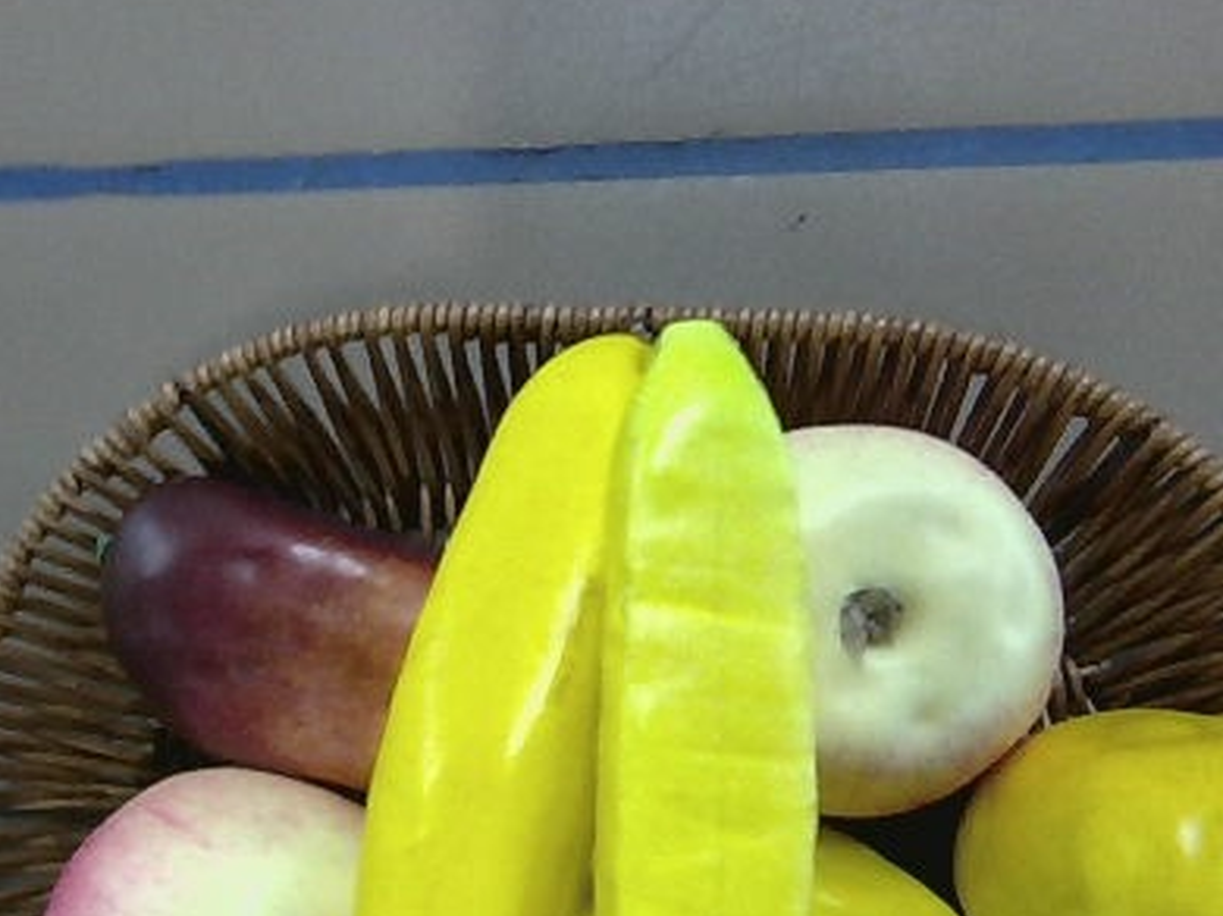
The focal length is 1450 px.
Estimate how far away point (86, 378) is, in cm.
38.6
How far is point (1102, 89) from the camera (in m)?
0.351
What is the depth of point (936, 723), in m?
0.262
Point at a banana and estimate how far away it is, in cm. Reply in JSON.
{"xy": [707, 735], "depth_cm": 23.2}
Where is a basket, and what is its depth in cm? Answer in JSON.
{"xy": [1202, 610], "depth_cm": 30.3}
